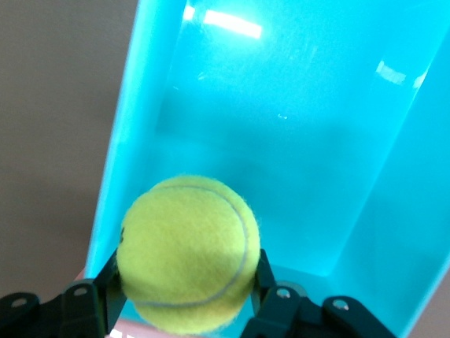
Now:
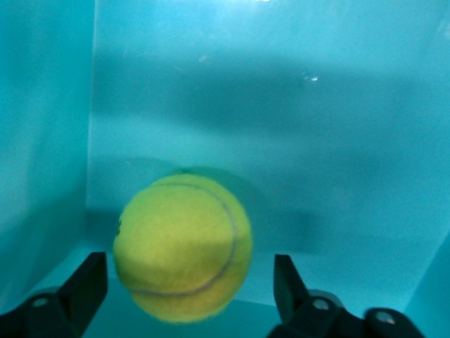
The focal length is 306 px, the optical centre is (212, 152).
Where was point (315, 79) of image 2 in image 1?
[285, 117]
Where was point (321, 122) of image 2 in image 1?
[288, 140]
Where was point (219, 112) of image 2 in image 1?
[230, 130]
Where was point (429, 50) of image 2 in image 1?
[346, 106]
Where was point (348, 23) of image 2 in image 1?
[304, 88]
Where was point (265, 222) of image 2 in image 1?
[251, 200]
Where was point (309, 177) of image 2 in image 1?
[279, 173]
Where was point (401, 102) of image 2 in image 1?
[332, 133]
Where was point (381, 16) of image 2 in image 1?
[322, 86]
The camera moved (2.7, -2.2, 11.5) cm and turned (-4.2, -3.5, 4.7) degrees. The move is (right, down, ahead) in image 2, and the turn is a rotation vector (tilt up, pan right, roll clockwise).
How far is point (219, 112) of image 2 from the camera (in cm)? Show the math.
In image 1: (230, 130)
Lens distortion: small
With the camera's turn undone = (230, 130) rotated by (4.2, 3.5, -4.7) degrees = (246, 105)
Parallax in x = 246 − 219 = 27 px
Pixels from centre = 246 − 212 = 34 px
Depth = (focal length × move right − pixels from centre × move ahead) / parallax = (306 × 2.7 − 34 × 11.5) / 27 = (826.2 − 391) / 27 = 435.2 / 27 = 16.1 cm
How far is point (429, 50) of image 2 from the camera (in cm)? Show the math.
In image 1: (346, 106)
Lens distortion: small
With the camera's turn undone = (346, 106) rotated by (4.2, 3.5, -4.7) degrees = (366, 69)
Parallax in x = 366 − 429 = -63 px
Pixels from centre = 366 − 212 = 154 px
Depth = (focal length × move right − pixels from centre × move ahead) / parallax = (306 × 2.7 − 154 × 11.5) / (-63) = (826.2 − 1771) / (-63) = -944.8 / (-63) = 15.0 cm
